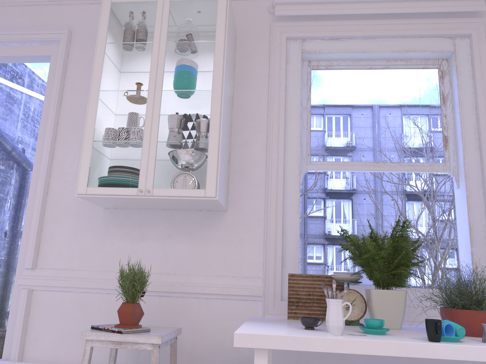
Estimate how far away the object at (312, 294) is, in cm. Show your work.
Opposite edges: (299, 274), (299, 319)
Real span ≈ 24.3 cm
Span in pixels = 319 − 274 = 45 px
Focal length ≈ 420 px
Distance from the camera = focal length × real span ÷ span in pixels = 420 × 24.3 ÷ 45 = 226.8 cm
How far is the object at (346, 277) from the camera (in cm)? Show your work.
Opposite edges: (331, 276), (362, 277)
Real span ≈ 16.2 cm
Span in pixels = √((362 − 331)² + (277 − 276)²) = 31 px
Distance from the camera = focal length × real span ÷ span in pixels = 420 × 16.2 ÷ 31 = 219.5 cm
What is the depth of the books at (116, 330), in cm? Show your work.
Opposite edges: (90, 328), (150, 331)
Real span ≈ 30.1 cm
Span in pixels = √((150 − 90)² + (331 − 328)²) = 60 px
Distance from the camera = focal length × real span ÷ span in pixels = 420 × 30.1 ÷ 60 = 210.7 cm
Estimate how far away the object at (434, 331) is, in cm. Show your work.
Opposite edges: (433, 318), (433, 342)
Real span ≈ 8.4 cm
Span in pixels = 342 − 318 = 24 px
Distance from the camera = focal length × real span ÷ span in pixels = 420 × 8.4 ÷ 24 = 147.0 cm
